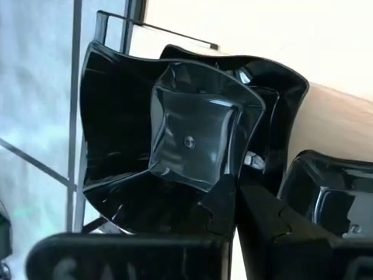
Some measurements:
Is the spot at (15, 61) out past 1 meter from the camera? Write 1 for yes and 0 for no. 1
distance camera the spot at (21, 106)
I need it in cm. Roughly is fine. approx. 216 centimeters
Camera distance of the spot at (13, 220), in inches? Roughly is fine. approx. 100 inches
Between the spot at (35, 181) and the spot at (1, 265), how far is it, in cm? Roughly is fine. approx. 134 centimeters
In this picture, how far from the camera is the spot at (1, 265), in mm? approx. 2804 millimeters
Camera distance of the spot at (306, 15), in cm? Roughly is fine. approx. 26 centimeters
